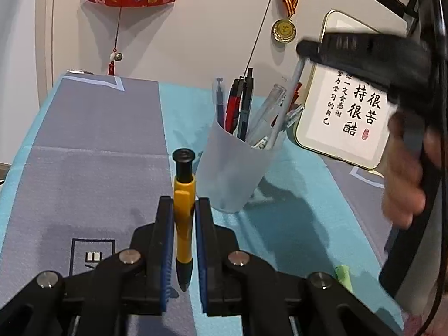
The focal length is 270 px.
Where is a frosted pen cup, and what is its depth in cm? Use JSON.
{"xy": [231, 168], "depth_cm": 24.5}
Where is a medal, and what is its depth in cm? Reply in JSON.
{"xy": [284, 28], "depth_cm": 61.4}
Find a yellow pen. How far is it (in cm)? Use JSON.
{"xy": [185, 182], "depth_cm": 11.2}
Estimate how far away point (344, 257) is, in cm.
25.6
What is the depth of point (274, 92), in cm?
25.1
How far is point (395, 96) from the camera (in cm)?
11.8
